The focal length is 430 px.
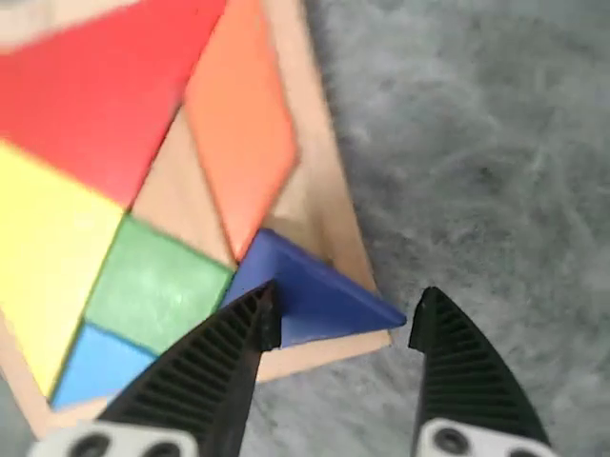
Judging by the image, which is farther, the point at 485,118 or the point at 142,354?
the point at 142,354

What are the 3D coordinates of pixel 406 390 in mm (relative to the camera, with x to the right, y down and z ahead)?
(35, 55, 143)

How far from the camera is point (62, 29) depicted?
0.126 meters

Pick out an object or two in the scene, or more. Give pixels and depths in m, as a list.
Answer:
- dark blue triangle [315, 294]: 0.131 m
- plain wood-coloured triangle [180, 199]: 0.135 m

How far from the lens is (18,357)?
5.95 inches

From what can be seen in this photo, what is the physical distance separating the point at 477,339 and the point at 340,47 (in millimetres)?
84

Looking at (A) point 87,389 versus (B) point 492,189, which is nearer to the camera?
(B) point 492,189

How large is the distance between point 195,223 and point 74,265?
0.043 m

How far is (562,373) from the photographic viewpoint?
0.137m

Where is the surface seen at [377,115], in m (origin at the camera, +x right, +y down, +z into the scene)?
(0.022, -0.031, 0.125)

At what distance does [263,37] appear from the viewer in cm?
12.1

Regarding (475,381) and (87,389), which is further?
(87,389)

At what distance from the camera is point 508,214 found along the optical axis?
12.9 centimetres

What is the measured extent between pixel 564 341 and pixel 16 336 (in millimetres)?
181

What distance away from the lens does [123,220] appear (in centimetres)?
13.7

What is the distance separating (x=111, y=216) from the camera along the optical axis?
0.137 m

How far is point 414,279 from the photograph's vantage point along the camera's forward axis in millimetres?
136

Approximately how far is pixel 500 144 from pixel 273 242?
0.237 ft
